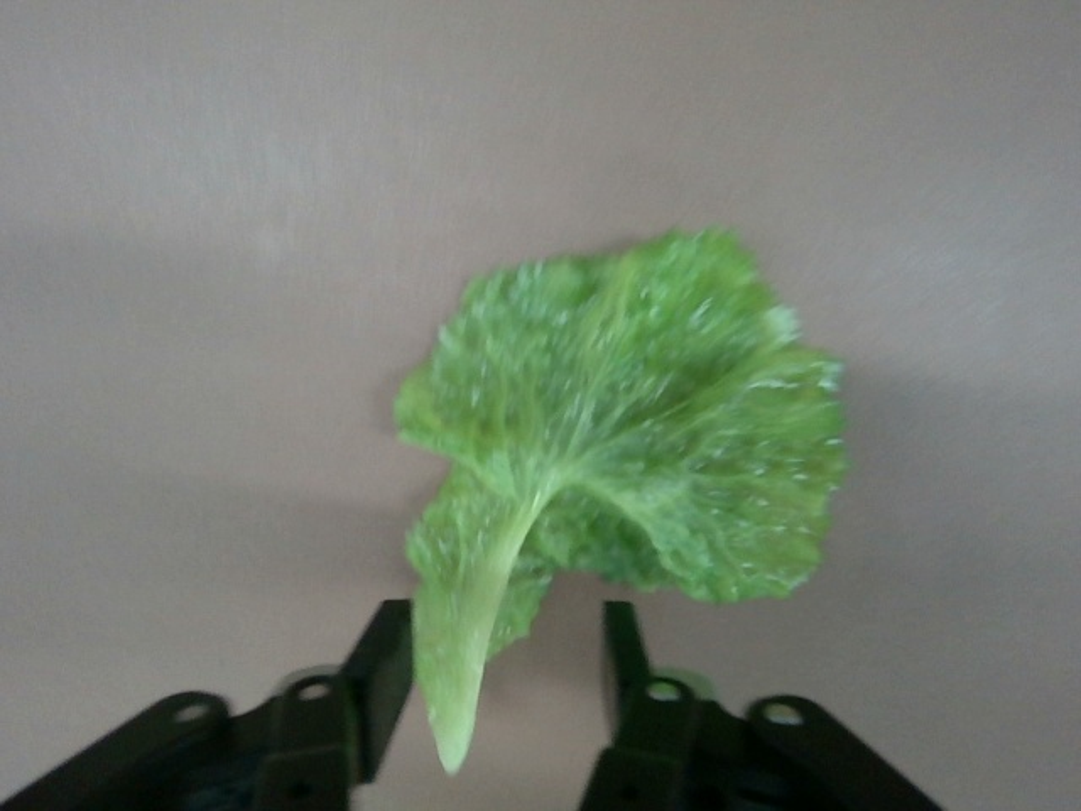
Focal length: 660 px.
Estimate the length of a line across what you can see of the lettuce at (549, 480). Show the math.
Actual size ≈ 13.3 cm
Edges: (407, 556), (802, 345)
Size in pixels = √((802 − 407)² + (556 − 345)²) = 448 px
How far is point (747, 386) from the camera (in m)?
0.175
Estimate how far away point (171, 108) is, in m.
0.192
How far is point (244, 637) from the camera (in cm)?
22.3
